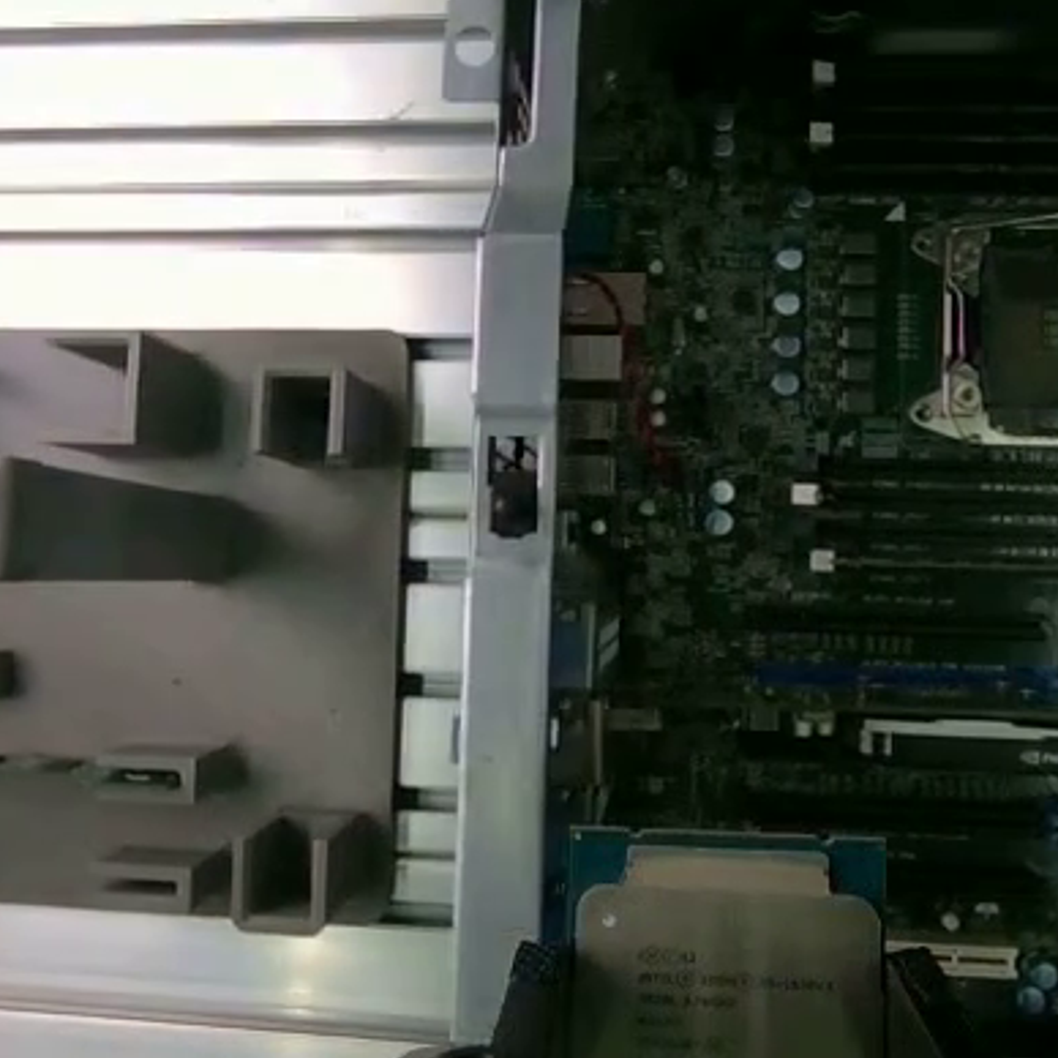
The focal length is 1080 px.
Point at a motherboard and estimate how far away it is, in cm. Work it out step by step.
Position in the image: (1007, 424)
Opposite edges: (998, 993), (1027, 45)
Size in pixels = √((1027 − 998)² + (993 − 45)²) = 948 px
Actual size ≈ 30.3 cm
Depth = focal length × actual size ÷ size in pixels = 1080 × 30.3 ÷ 948 = 34.5 cm
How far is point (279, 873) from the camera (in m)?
0.350
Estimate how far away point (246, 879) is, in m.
0.335
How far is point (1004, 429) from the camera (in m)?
0.346
